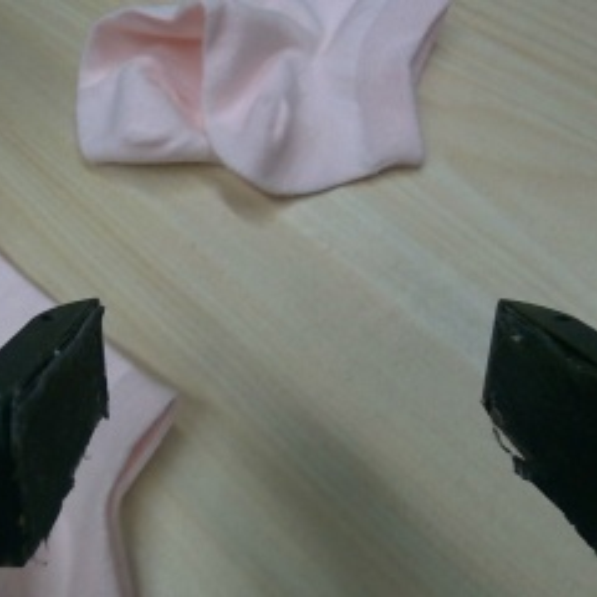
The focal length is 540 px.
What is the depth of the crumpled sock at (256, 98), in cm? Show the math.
Real size ≈ 11.7 cm
Edge pixels: (78, 98), (416, 98)
Apparent size = 416 - 78 = 338 px
Depth = focal length × real size / apparent size = 540 × 11.7 / 338 = 18.7 cm
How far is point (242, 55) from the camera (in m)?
0.173
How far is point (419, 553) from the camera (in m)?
0.136
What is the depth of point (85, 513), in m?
0.144
